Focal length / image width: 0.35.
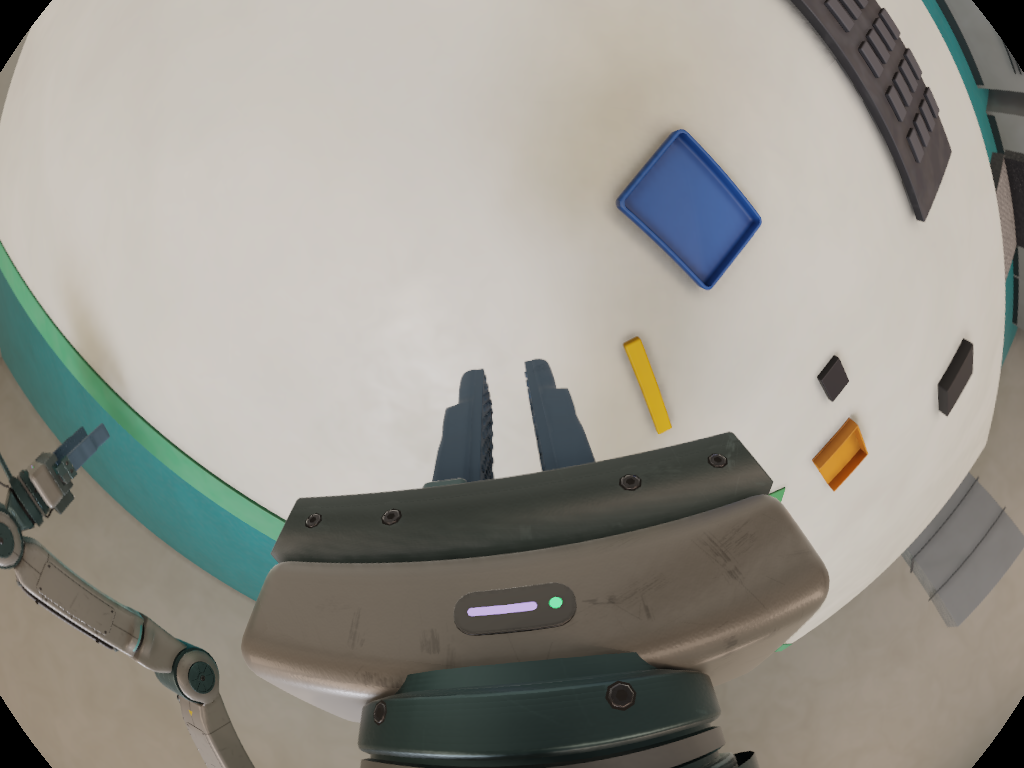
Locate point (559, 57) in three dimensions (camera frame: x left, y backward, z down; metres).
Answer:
(-0.032, -0.174, -0.223)

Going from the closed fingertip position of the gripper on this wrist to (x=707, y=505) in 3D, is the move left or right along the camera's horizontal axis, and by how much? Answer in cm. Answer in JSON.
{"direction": "right", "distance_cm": 3.9}

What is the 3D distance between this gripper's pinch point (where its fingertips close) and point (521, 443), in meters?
0.17

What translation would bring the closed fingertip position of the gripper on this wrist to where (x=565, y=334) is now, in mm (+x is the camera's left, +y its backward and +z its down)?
(-43, -109, -38)

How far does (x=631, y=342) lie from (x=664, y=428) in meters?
0.10

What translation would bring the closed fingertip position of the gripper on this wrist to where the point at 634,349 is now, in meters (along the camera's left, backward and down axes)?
(-0.098, -0.107, -0.027)

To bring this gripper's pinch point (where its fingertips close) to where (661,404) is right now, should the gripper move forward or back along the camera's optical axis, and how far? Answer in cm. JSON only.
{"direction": "forward", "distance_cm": 13.2}

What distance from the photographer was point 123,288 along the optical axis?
22.2cm

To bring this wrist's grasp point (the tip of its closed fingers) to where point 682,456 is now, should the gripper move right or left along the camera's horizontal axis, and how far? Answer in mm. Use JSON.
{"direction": "right", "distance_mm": 39}

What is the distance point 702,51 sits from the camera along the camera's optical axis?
0.16 m

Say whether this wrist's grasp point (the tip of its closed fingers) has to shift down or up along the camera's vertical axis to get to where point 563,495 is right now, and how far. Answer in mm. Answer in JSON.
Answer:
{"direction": "down", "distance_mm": 22}

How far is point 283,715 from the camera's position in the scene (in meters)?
1.45

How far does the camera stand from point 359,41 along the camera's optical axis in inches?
6.23

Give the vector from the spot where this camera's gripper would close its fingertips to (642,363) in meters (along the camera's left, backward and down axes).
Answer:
(-0.107, -0.113, -0.016)

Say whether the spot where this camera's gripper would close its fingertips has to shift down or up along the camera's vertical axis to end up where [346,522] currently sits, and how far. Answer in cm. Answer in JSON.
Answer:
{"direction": "down", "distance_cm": 3.1}

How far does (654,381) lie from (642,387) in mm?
11

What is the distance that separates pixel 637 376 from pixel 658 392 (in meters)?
0.03

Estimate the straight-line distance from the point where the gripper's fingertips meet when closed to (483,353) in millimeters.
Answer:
119

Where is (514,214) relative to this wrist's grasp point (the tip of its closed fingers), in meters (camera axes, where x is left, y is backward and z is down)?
(-0.004, -0.066, -0.116)

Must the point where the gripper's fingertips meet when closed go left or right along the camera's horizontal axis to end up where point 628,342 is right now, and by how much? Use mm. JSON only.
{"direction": "right", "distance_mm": 93}
